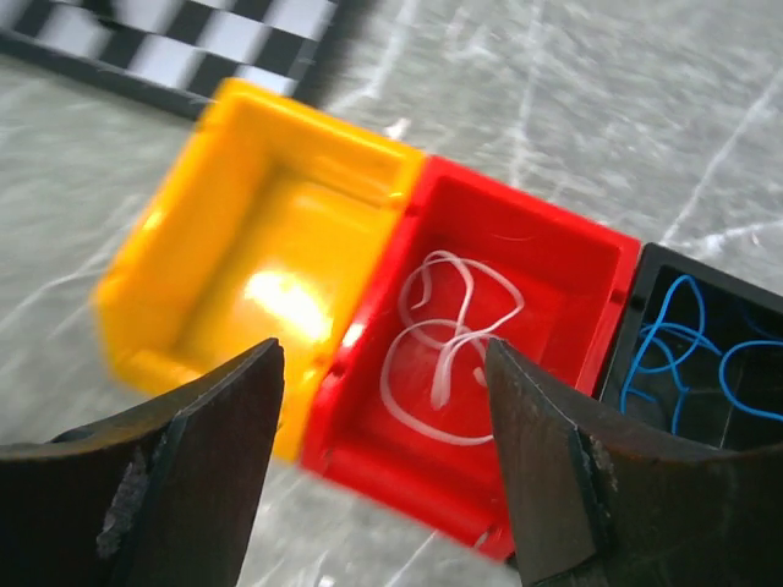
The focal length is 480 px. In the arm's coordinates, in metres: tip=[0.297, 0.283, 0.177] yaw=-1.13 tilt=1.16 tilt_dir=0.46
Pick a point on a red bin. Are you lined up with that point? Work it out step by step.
Red bin: at (538, 232)
Where the gripper would land if lowered straight down: (402, 391)
Gap right in the image ≈ 0.077 m
Gap up in the image ≈ 0.081 m
Image right, in the arm's axes = (cos(yaw), sin(yaw)) = (cos(-1.13), sin(-1.13)) = (0.427, -0.904)
Image up, in the arm's axes = (-sin(yaw), cos(yaw)) = (0.904, 0.427)
Move = gap right × image right + gap up × image up = 0.077 × (0.427, -0.904) + 0.081 × (0.904, 0.427) = (0.106, -0.035) m
Target = tip + move = (0.297, 0.283) + (0.106, -0.035) = (0.403, 0.248) m
Length of the move = √(0.106² + (-0.035)²) = 0.112 m
Lined up (within 0.02 m)? 0.112 ≥ 0.02, so no
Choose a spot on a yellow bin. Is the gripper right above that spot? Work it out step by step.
Yellow bin: at (159, 245)
Where the gripper would land if lowered straight down: (402, 391)
Gap right in the image ≈ -0.125 m
Gap up in the image ≈ 0.069 m
Image right, in the arm's axes = (cos(yaw), sin(yaw)) = (cos(-1.13), sin(-1.13)) = (0.427, -0.904)
Image up, in the arm's axes = (-sin(yaw), cos(yaw)) = (0.904, 0.427)
Move = gap right × image right + gap up × image up = -0.125 × (0.427, -0.904) + 0.069 × (0.904, 0.427) = (0.009, 0.142) m
Target = tip + move = (0.297, 0.283) + (0.009, 0.142) = (0.306, 0.425) m
Length of the move = √(0.009² + 0.142²) = 0.142 m
Lined up (within 0.02 m)? 0.142 ≥ 0.02, so no
